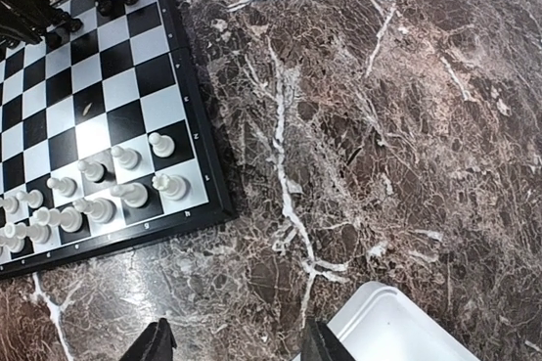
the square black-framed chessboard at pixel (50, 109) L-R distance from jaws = left 17.0 centimeters
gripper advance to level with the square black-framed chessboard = 20.4 centimeters
